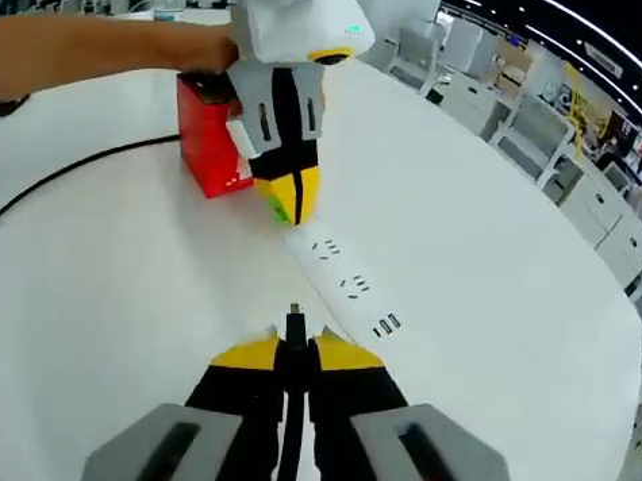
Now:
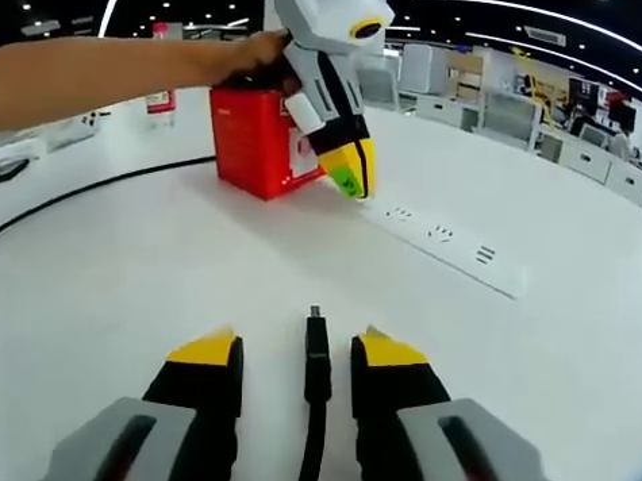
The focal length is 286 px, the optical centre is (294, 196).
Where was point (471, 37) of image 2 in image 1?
[529, 30]
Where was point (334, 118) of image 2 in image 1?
[274, 148]
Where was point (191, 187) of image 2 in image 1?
[157, 167]
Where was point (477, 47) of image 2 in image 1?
[533, 43]
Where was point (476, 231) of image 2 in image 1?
[399, 292]
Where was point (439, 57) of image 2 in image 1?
[488, 42]
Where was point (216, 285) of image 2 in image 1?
[133, 287]
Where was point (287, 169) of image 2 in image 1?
[233, 172]
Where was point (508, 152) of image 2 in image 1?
[512, 180]
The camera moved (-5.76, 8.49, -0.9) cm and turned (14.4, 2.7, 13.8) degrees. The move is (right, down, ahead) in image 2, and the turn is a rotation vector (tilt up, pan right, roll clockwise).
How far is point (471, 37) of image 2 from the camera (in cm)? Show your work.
Match in image 1: (529, 30)
Lens distortion: too large to triangulate
Estimated depth ≈ 383.7 cm
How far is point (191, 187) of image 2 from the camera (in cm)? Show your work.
Match in image 1: (157, 167)
Lens distortion: too large to triangulate
Estimated depth ≈ 28.6 cm
